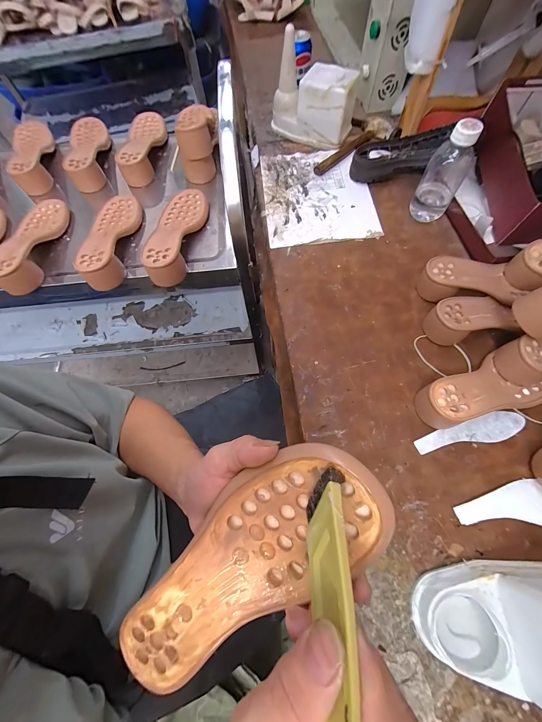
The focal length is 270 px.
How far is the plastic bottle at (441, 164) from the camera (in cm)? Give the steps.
Opposite edges: (479, 119), (415, 220)
Physical size ≈ 22.1 cm
Size in pixels = √((479 − 415)² + (220 − 119)²) = 120 px
Depth = focal length × physical size / size in pixels = 270 × 22.1 / 120 = 49.7 cm
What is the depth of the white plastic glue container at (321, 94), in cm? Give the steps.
Opposite edges: (292, 24), (274, 131)
Physical size ≈ 25.6 cm
Size in pixels = √((292 − 274)² + (131 − 24)²) = 109 px
Depth = focal length × physical size / size in pixels = 270 × 25.6 / 109 = 63.4 cm
